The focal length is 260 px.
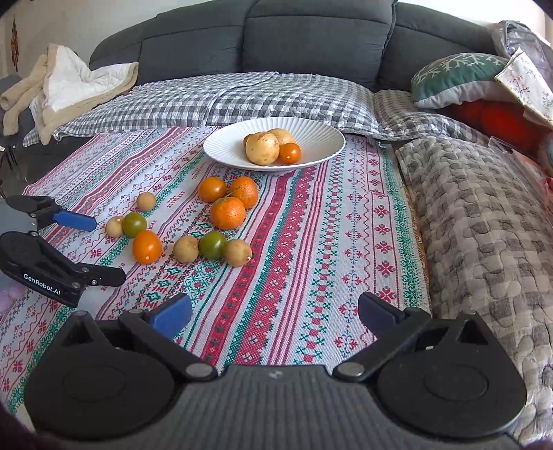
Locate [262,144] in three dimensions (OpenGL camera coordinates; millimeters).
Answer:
(-17, 125, -341)

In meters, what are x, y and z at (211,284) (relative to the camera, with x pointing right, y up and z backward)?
(-0.056, -0.044, -0.221)

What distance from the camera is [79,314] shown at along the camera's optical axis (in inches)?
2.70

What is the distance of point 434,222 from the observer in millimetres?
259

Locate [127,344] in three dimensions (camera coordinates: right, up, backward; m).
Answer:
(-0.052, -0.038, -0.074)

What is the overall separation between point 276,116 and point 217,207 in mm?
306

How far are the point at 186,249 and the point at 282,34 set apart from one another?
3.162 feet

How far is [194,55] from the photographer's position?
0.908 metres

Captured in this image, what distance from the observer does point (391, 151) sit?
1.373ft

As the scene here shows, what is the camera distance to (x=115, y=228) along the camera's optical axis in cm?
26.4

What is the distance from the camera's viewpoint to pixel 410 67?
0.672 metres

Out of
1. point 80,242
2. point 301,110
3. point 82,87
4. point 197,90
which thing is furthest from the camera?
point 82,87

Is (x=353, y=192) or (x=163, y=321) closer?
(x=163, y=321)

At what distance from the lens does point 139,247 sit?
0.756 ft

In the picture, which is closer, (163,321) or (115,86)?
(163,321)

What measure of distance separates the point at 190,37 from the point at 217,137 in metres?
0.948

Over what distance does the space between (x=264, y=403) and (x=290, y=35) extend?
107.1cm

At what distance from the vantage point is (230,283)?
221 mm

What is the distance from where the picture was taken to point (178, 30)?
2.919ft

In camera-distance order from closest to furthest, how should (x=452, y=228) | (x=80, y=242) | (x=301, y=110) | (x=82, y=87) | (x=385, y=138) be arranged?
(x=452, y=228)
(x=80, y=242)
(x=385, y=138)
(x=301, y=110)
(x=82, y=87)

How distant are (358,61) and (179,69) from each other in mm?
776

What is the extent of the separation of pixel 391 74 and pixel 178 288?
3.115ft

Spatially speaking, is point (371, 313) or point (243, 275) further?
point (243, 275)
